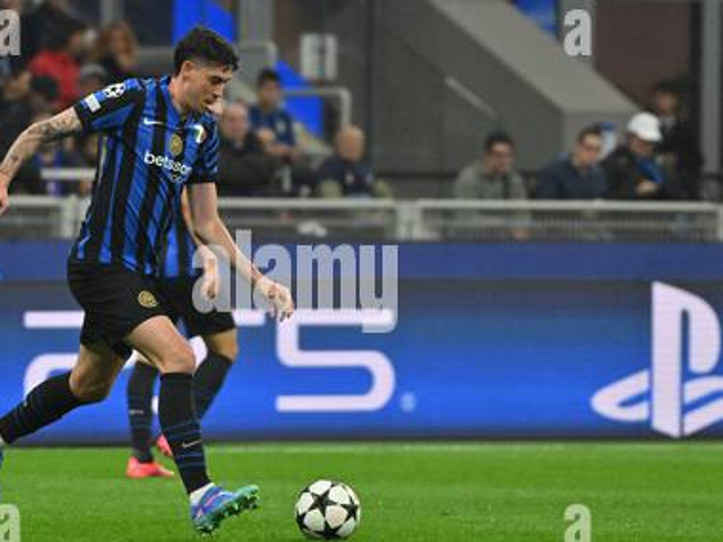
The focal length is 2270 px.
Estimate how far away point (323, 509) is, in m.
10.039
